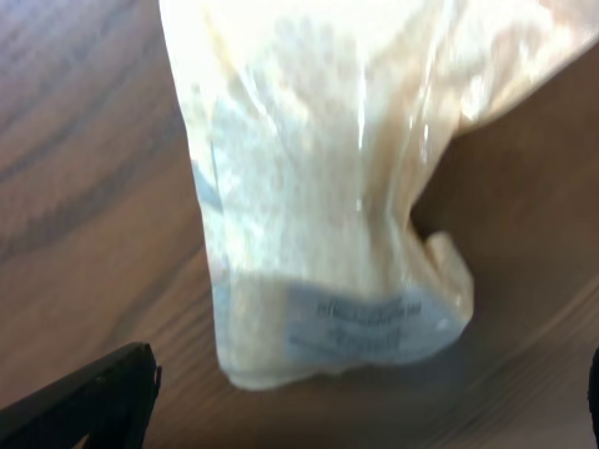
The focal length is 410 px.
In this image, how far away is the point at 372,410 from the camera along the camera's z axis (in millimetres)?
246

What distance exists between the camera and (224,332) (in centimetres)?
19.1

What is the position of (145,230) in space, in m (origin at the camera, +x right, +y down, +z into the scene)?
(-0.064, 0.002, 0.178)

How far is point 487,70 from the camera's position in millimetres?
176

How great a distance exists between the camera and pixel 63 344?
18.9 cm

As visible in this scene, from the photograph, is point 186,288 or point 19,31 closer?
point 19,31

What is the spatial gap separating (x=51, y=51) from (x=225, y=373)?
0.157 m

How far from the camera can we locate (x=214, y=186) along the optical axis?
171 millimetres

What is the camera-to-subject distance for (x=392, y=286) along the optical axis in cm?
15.0

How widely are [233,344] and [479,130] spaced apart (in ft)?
0.517

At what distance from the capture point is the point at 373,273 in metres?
0.152

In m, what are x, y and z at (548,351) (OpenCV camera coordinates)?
(0.174, 0.089, 0.265)

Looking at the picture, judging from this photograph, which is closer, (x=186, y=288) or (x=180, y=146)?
(x=180, y=146)

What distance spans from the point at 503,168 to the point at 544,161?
0.088 ft

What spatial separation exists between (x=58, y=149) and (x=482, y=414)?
0.295 m

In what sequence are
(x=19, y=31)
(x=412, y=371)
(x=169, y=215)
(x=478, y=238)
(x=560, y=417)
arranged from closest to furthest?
1. (x=19, y=31)
2. (x=169, y=215)
3. (x=478, y=238)
4. (x=412, y=371)
5. (x=560, y=417)

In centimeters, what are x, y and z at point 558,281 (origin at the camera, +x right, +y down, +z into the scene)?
(16.7, 3.7, 24.4)

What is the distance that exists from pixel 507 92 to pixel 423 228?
7.8 centimetres

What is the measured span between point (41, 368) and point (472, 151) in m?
0.225

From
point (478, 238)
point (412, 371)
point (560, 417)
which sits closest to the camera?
point (478, 238)

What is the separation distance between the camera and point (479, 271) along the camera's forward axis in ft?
0.740

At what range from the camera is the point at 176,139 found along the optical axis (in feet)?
0.550

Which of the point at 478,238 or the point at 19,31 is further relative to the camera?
the point at 478,238
